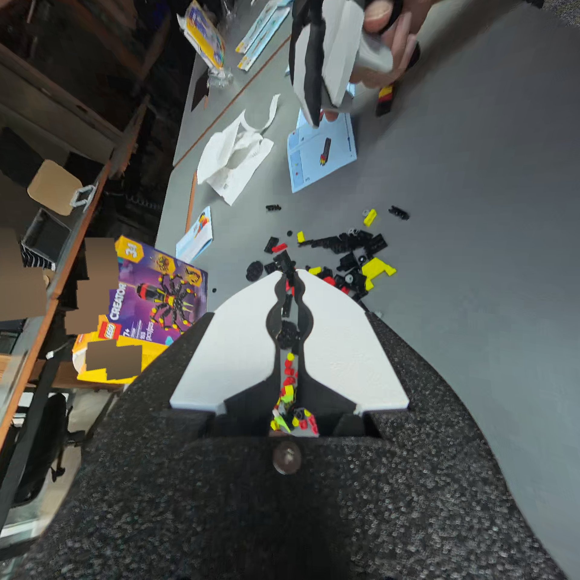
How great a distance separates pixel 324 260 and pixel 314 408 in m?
0.23

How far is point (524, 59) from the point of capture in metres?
0.22

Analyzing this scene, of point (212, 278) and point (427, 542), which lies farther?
point (212, 278)

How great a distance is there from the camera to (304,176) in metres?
0.36

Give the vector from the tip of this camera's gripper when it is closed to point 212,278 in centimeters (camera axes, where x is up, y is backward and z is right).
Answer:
(1.1, -28.8, -13.7)

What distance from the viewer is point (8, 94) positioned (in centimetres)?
365.2

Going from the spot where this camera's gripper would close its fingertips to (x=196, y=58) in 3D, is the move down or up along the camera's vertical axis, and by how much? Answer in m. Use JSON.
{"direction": "up", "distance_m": 1.147}

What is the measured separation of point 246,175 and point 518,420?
498mm

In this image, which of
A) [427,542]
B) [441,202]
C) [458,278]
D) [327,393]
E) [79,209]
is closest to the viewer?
[427,542]

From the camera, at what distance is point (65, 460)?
2.38m

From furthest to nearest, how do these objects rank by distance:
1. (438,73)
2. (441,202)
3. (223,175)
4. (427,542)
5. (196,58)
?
(196,58)
(223,175)
(438,73)
(441,202)
(427,542)

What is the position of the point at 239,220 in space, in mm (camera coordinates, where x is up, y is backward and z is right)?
(126, -439, -91)

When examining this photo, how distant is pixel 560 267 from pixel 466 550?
19.9cm

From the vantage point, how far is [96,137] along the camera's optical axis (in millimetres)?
4582

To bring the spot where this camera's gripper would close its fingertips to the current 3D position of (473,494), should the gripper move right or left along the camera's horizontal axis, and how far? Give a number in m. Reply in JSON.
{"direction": "right", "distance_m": 0.036}

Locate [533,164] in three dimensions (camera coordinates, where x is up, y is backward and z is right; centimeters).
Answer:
(9.6, -18.7, 18.8)

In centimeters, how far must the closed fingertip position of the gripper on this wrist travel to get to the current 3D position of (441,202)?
17.4

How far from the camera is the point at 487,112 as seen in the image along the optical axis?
224mm

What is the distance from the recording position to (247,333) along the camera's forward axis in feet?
0.28

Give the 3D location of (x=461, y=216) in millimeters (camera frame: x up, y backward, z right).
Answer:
(63, -207, 146)

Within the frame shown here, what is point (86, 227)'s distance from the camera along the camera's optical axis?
1628 mm

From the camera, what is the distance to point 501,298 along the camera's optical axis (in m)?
0.17

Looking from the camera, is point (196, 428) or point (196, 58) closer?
point (196, 428)

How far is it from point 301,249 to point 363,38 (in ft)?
0.63

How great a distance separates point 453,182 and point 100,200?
2356 millimetres

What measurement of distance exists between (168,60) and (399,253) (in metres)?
5.56
